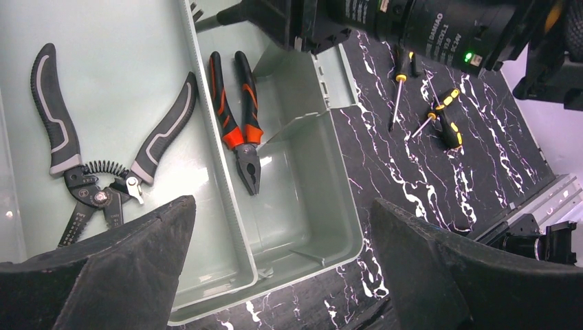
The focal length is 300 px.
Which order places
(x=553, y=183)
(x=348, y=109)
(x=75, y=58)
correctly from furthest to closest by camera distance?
(x=553, y=183)
(x=348, y=109)
(x=75, y=58)

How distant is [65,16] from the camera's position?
0.784ft

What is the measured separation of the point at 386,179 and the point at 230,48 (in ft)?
1.024

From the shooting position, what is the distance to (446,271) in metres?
0.080

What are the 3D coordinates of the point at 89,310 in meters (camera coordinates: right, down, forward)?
(-0.047, 0.034, 0.070)

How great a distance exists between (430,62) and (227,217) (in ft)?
1.720

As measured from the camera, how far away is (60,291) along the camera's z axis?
0.062 m

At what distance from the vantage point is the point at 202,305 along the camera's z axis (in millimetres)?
214

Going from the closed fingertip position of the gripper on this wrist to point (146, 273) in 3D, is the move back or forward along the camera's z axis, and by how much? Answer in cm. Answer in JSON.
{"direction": "back", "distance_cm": 5.0}

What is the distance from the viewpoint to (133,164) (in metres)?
0.229

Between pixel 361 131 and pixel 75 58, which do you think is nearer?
pixel 75 58

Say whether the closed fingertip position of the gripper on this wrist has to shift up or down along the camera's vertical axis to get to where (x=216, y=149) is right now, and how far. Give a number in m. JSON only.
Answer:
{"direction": "up", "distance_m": 0.032}

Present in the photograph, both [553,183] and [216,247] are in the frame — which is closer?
[216,247]

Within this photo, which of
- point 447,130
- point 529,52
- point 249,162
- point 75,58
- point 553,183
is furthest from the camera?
point 553,183

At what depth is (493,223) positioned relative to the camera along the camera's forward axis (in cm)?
54.9

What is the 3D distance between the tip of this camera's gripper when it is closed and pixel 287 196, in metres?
0.262

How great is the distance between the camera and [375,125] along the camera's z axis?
1.624ft

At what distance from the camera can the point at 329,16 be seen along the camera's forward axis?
0.667 feet

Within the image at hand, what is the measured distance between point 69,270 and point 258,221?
1.079 feet

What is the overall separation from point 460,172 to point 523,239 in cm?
15.0

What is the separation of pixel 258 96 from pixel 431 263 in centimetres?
36.7

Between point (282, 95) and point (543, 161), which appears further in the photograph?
point (543, 161)

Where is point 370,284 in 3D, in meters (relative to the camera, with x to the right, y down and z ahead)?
(0.125, 0.171, 0.435)

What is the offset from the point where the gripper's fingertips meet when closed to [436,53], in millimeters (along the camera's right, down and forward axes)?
(87, -81, 15)

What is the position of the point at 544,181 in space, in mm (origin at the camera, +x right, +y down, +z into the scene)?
(554, 30, 627)

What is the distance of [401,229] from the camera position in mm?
111

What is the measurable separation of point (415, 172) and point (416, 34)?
0.381 metres
